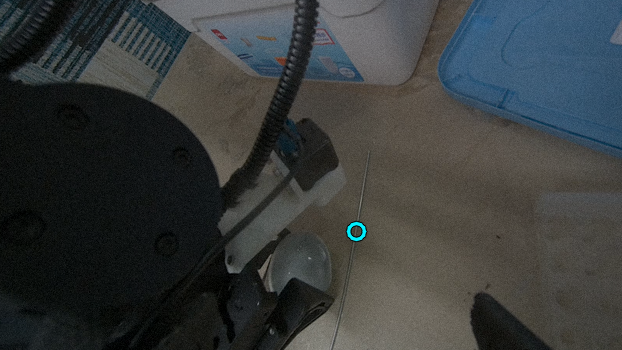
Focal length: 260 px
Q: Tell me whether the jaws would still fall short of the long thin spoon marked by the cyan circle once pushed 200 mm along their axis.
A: no
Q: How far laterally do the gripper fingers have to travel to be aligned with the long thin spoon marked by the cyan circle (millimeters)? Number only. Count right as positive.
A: +13
